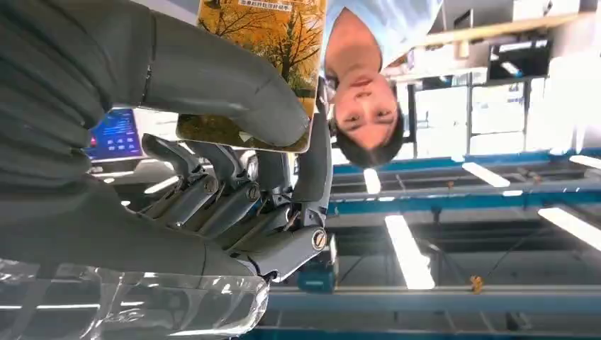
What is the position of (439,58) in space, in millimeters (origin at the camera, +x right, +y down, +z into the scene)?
(1068, -877, 2344)

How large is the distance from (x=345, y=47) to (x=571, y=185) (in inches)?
136.12

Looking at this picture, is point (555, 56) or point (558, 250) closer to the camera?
point (555, 56)

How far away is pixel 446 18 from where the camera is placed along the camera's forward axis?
221.2 centimetres

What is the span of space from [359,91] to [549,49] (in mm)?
2002

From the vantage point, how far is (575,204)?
3051 mm

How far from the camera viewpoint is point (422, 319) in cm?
205.3

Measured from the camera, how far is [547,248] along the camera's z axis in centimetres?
277.1

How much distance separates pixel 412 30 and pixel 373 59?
0.11m

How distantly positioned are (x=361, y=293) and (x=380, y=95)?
175.1 cm

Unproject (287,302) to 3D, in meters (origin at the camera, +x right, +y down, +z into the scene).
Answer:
(-0.098, 0.938, 2.207)

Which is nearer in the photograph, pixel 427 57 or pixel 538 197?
pixel 427 57

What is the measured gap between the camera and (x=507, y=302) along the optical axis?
6.150 feet

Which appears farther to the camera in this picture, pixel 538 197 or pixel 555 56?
pixel 538 197

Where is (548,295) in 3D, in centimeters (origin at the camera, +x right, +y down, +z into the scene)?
(147.4, 73.5, 180.4)

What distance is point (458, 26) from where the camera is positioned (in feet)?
7.11

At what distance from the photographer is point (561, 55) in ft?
6.17

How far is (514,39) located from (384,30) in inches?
75.78

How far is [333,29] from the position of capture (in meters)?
0.72

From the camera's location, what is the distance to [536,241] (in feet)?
9.23

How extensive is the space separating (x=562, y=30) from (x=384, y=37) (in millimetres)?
1886
